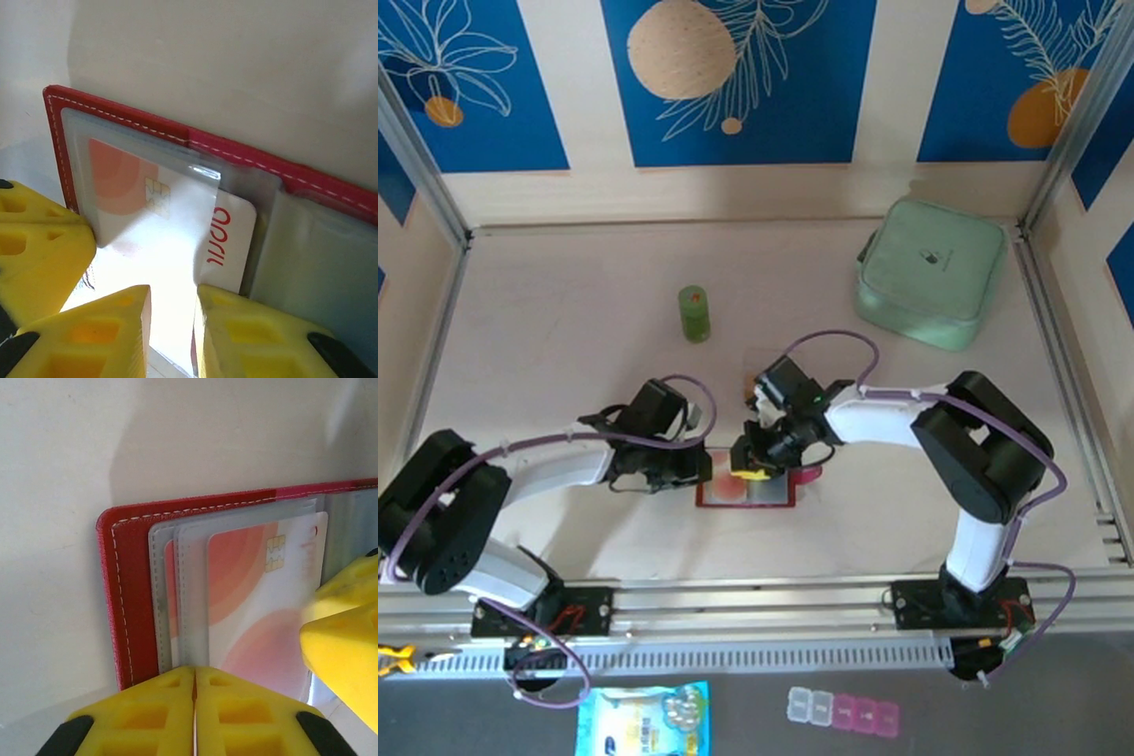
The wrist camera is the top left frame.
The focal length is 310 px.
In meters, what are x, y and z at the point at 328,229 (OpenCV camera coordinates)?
(0.027, 0.008, 0.062)

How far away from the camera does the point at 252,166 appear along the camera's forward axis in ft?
0.224

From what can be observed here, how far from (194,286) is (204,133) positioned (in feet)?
0.155

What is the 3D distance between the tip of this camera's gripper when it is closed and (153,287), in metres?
0.017

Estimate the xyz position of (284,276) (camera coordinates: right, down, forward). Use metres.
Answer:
(0.022, 0.020, 0.073)

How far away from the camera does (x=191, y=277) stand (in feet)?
0.304

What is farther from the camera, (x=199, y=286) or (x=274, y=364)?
(x=199, y=286)

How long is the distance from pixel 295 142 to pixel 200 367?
62mm

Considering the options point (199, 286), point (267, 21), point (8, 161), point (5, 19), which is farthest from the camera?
point (8, 161)

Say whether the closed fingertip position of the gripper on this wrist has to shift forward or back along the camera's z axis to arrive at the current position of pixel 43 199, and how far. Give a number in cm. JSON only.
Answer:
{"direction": "forward", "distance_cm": 2.4}

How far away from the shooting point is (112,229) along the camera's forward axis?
0.107 metres

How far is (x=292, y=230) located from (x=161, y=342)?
0.087 metres

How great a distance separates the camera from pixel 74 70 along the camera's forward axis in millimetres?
96

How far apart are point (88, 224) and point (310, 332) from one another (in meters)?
0.082

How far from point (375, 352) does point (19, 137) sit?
156mm

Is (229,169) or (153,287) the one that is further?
(153,287)

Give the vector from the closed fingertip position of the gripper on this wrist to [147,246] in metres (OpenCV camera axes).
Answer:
(-0.009, -0.015, 0.005)

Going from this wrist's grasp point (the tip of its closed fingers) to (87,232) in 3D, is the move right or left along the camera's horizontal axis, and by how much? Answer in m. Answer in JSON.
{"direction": "left", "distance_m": 0.032}

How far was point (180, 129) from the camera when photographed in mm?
77

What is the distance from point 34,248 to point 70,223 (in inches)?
0.72

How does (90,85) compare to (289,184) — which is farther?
(90,85)

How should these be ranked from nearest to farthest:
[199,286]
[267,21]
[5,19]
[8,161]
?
1. [267,21]
2. [199,286]
3. [5,19]
4. [8,161]

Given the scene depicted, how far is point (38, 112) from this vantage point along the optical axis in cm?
12.3

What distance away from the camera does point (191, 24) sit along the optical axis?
0.215 ft

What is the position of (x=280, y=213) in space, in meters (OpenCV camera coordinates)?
(0.019, 0.005, 0.066)

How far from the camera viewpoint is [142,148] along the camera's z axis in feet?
0.265

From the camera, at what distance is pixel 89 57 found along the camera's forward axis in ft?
0.293
